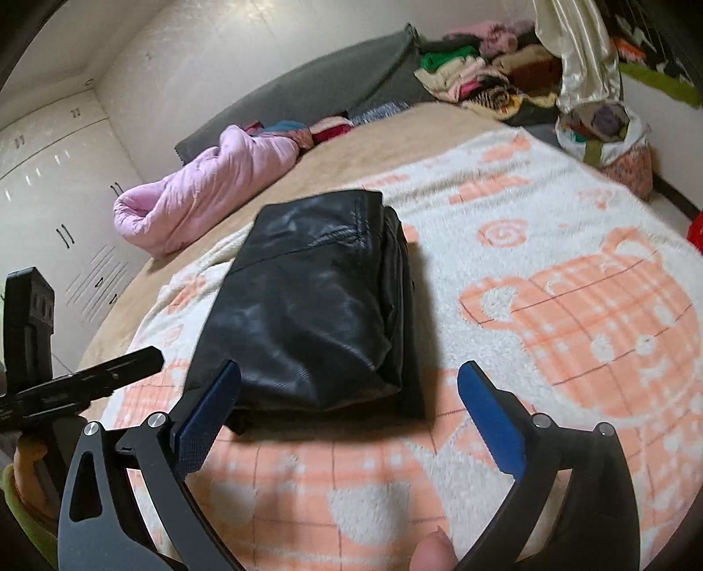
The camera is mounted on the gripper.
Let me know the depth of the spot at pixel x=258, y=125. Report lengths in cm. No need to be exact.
Its depth is about 168 cm.
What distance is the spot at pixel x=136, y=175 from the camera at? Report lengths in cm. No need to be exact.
Somewhere near 202 cm.
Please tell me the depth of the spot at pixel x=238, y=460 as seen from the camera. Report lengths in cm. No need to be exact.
It's about 21 cm away.
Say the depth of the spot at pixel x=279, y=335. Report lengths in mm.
About 189 mm.
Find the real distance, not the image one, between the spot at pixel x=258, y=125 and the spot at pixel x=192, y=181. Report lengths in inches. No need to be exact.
Somewhere around 44 in.
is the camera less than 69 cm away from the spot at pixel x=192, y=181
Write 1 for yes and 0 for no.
0
